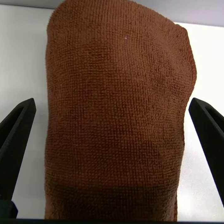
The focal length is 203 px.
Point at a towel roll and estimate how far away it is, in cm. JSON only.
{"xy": [118, 118], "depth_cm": 8.5}
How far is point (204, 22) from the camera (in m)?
0.16
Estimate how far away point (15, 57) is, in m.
0.15
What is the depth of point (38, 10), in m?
0.16
